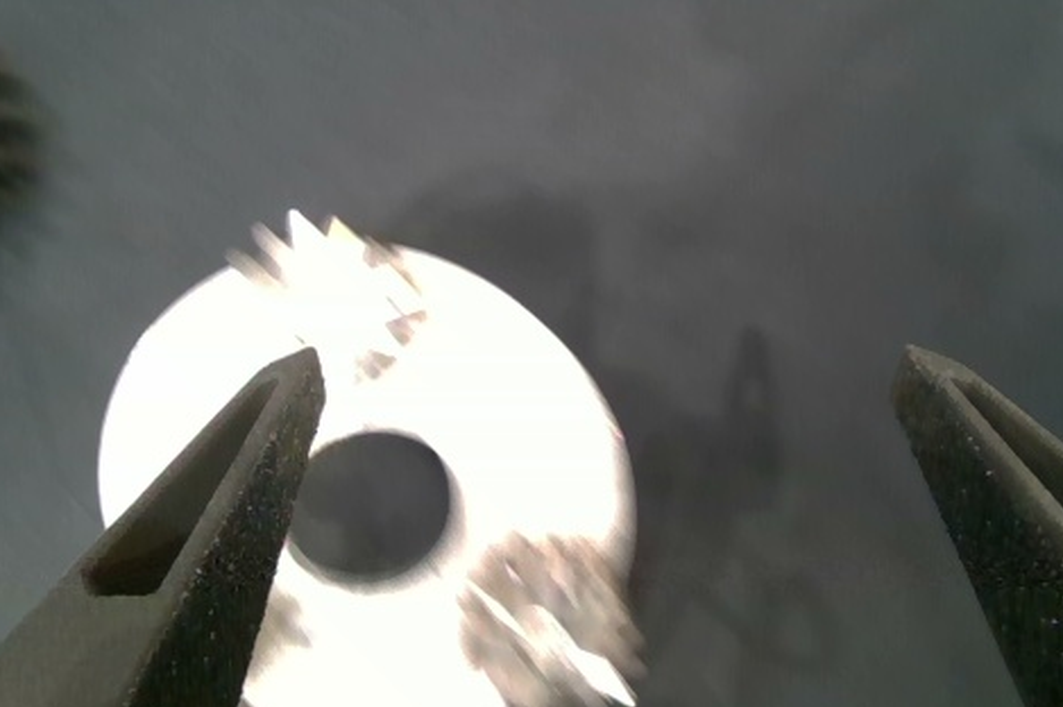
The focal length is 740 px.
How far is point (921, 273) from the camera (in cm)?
20.0
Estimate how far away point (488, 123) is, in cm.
18.7
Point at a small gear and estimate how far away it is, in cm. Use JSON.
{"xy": [547, 637], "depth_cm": 21.3}
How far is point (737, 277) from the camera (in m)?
0.20
